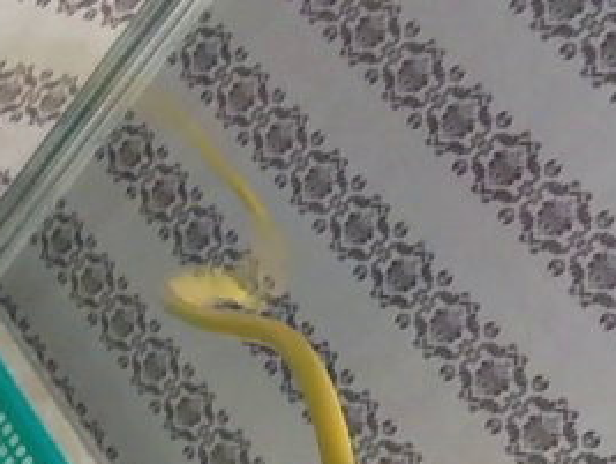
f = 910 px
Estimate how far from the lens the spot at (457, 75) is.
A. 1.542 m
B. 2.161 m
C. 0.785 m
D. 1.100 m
C

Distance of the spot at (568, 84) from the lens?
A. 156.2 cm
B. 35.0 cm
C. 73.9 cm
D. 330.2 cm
C

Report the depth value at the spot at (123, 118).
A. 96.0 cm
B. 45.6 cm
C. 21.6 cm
A

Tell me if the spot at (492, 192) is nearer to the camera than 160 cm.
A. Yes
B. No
A

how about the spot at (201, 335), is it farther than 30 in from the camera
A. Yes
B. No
A

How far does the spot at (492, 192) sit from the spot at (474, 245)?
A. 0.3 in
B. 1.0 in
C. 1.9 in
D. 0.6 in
C

